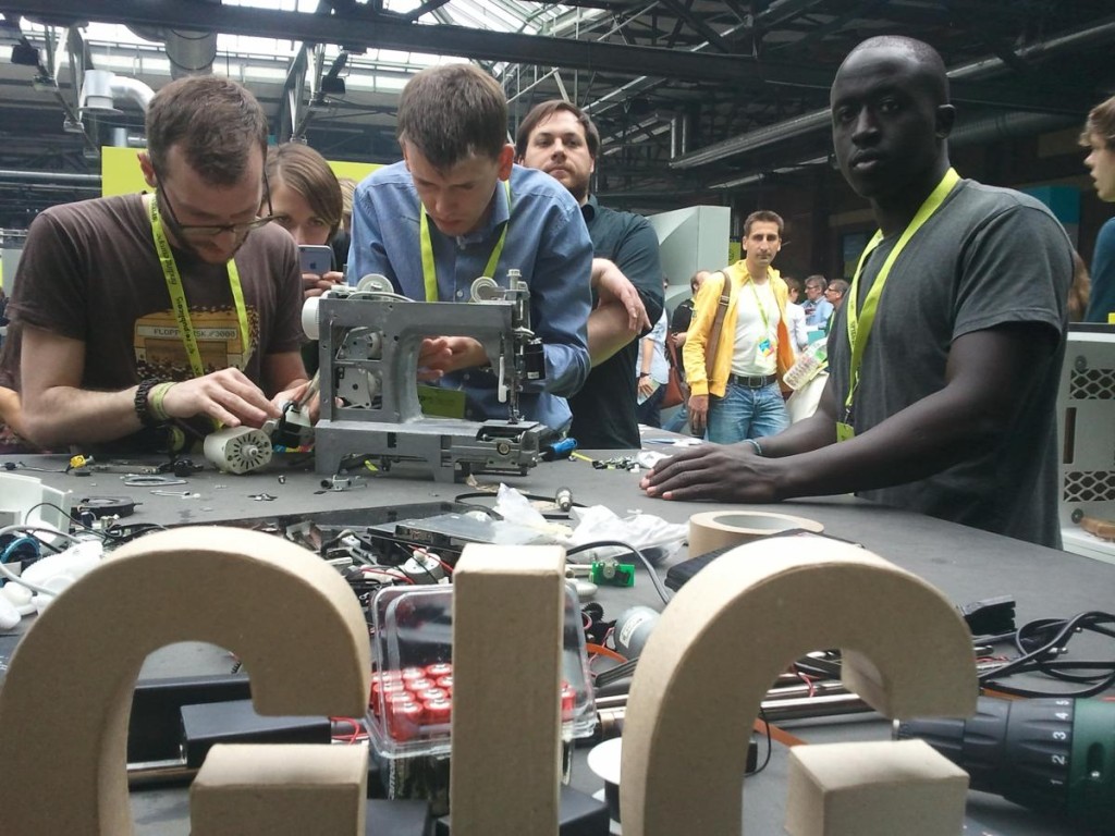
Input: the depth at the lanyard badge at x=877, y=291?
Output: 1.532 m
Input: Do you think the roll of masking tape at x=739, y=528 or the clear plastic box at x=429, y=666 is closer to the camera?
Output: the clear plastic box
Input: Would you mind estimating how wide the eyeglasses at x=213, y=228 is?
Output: 0.143 m
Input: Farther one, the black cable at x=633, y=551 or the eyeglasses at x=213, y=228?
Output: the eyeglasses
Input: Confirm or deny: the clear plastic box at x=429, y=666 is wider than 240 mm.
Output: nope
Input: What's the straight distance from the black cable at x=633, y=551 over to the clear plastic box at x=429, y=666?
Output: 0.337 m
